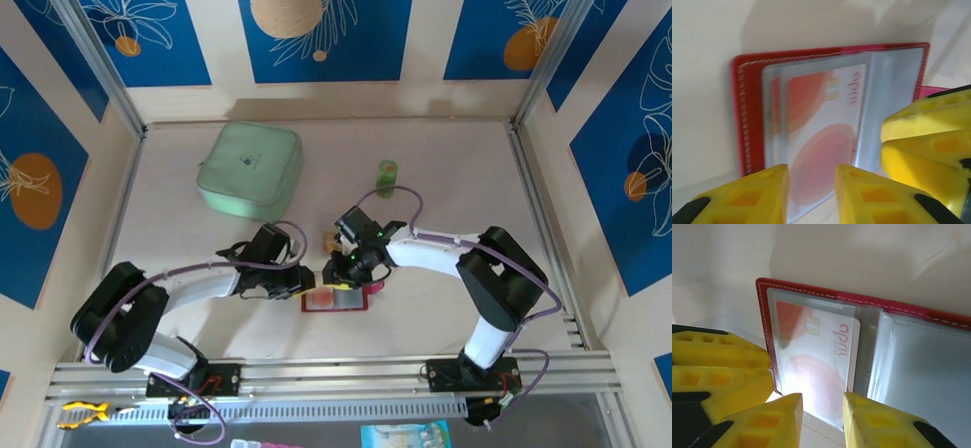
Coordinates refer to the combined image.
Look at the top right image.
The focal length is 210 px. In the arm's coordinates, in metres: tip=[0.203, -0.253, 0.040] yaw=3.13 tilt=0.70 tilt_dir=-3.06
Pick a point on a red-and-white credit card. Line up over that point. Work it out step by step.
Red-and-white credit card: at (825, 124)
Where the gripper would land: (790, 156)
Gap right in the picture ≈ 0.023 m
Gap up in the picture ≈ 0.011 m
Picture right, in the arm's axes = (cos(yaw), sin(yaw)) = (cos(3.13), sin(3.13)) = (-1.000, 0.012)
Picture up, in the arm's axes = (-sin(yaw), cos(yaw)) = (-0.012, -1.000)
Move = gap right · picture right + gap up · picture up = 0.023 · (-1.000, 0.012) + 0.011 · (-0.012, -1.000) = (-0.023, -0.011) m
Goal = tip + move = (0.203, -0.253) + (-0.023, -0.011) = (0.180, -0.264) m
Distance to move = √((-0.023)² + (-0.011)²) = 0.025 m
Lined up already (within 0.02 m)? 0.025 ≥ 0.02, so no
